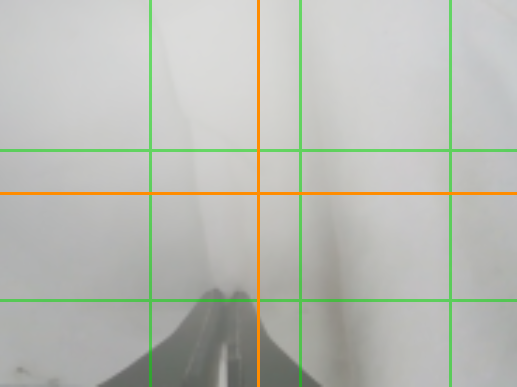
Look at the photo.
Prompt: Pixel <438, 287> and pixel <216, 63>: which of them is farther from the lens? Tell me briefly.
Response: Pixel <438, 287> is the more distant one.

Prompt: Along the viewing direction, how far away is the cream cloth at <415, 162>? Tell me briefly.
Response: It's roughly 12.7 cm from the lens.

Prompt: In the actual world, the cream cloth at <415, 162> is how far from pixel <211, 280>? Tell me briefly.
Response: They're about 6.5 cm apart.

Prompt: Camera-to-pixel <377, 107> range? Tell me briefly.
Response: The depth is 12.1 cm.

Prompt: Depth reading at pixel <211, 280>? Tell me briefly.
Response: About 14.6 cm from the camera.

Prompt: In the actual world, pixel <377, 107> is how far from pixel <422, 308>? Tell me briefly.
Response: The distance is about 6.2 cm.

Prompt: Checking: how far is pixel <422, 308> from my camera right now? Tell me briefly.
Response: I'd say 14.5 cm.

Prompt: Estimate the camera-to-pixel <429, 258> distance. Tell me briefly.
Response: It's about 13.9 cm away.

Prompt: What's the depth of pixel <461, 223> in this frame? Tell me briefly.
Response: 13.5 cm from the camera.

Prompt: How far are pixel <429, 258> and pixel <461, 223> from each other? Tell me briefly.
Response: Straight line: 1.3 cm.

